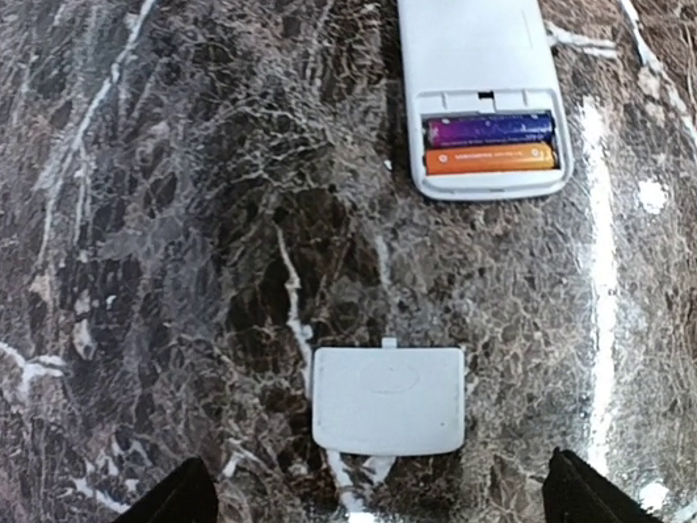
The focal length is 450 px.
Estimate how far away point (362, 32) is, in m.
0.169
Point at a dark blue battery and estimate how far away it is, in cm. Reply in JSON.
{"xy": [488, 128], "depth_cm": 14.3}
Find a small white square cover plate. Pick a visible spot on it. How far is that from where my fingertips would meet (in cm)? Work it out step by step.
Where the fingertips would meet: at (381, 483), depth: about 9.2 cm
Small white square cover plate: at (383, 401), depth: about 13.7 cm
Ahead = object depth - fingertip depth = 13.7 - 9.2 = 4.5 cm
Right of the fingertips: about 0.2 cm
Down from the fingertips: about -0.4 cm
Straight-line distance = sqrt(ahead^2 + right^2 + down^2) = sqrt(4.5^2 + 0.2^2 + (-0.4)^2) = 4.5 cm
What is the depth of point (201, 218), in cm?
16.3
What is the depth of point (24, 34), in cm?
20.2
